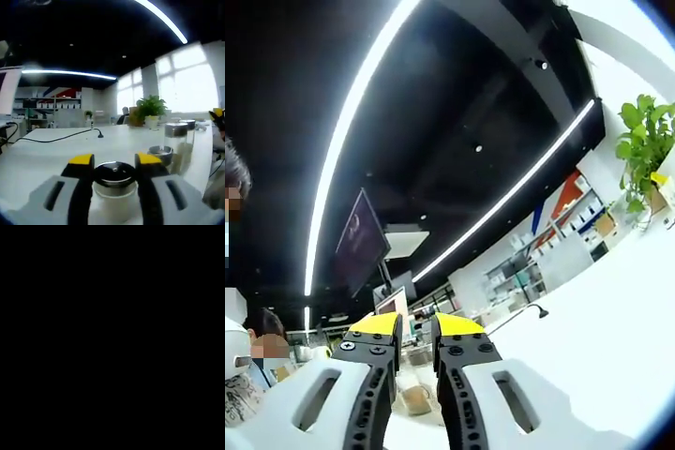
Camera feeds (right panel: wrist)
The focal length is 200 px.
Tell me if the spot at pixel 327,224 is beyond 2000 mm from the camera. Yes.
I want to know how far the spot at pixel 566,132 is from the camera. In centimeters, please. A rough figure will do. 305 cm.
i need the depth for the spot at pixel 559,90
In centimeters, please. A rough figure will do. 248 cm.
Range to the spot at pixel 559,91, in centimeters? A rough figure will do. 250 cm.
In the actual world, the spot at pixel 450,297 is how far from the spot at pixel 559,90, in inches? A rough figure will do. 216 in.
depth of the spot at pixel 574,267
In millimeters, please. 1308 mm.
